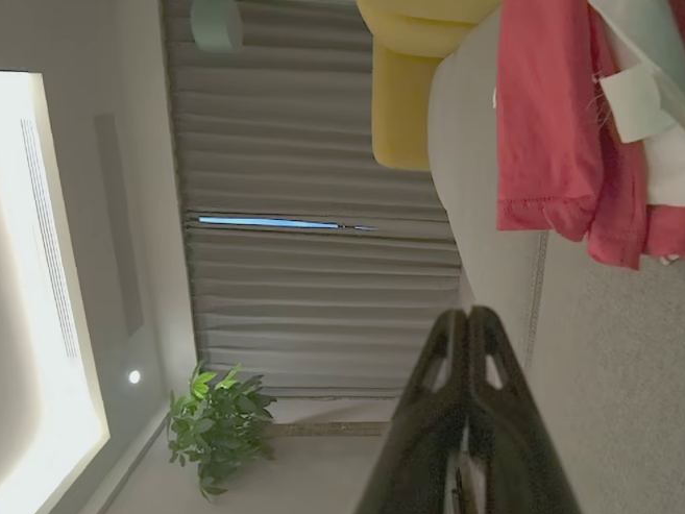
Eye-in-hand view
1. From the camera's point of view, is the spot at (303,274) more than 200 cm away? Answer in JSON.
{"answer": true}
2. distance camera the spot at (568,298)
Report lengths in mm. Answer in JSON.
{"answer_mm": 309}
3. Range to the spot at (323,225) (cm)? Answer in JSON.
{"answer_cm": 390.2}
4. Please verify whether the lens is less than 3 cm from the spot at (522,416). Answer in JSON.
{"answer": false}
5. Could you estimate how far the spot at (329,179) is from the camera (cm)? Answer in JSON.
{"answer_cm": 379.9}
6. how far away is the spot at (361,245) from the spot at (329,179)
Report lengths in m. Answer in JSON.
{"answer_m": 0.523}
